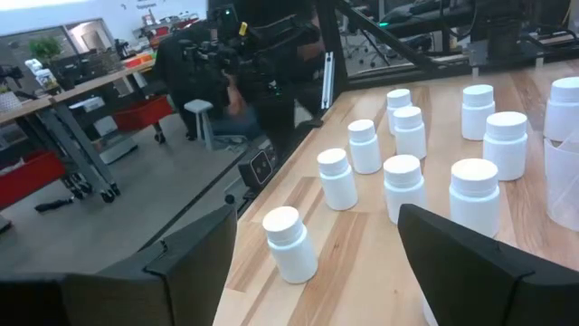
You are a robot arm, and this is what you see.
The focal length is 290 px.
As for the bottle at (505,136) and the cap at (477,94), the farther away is the cap.
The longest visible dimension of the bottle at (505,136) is 3.0 inches.
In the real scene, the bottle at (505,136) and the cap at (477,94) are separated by 4.0 inches, point to point.
